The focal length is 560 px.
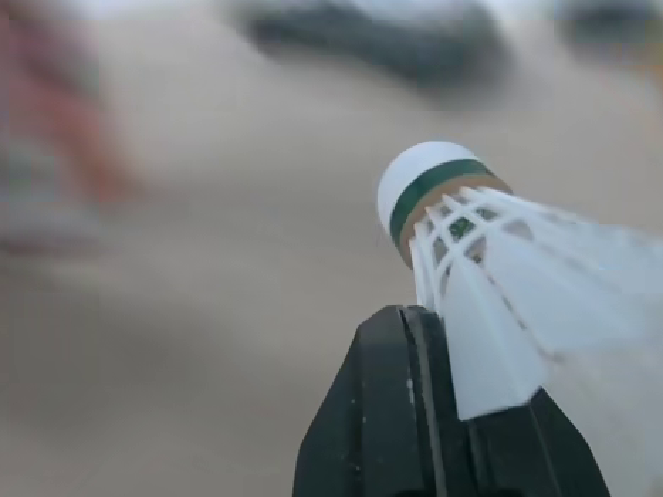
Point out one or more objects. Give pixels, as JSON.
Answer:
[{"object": "shuttlecock", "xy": [543, 298]}]

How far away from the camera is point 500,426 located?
0.060 m

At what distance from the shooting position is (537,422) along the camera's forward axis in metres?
0.061

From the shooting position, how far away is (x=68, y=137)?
0.256m

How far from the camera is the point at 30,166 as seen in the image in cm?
24.9

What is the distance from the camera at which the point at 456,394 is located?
0.212 feet

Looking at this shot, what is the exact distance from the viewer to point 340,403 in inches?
2.70

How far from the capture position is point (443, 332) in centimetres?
7.4

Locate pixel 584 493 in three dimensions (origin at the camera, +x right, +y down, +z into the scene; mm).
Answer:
(27, 26, 56)

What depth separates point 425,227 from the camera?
0.109 metres
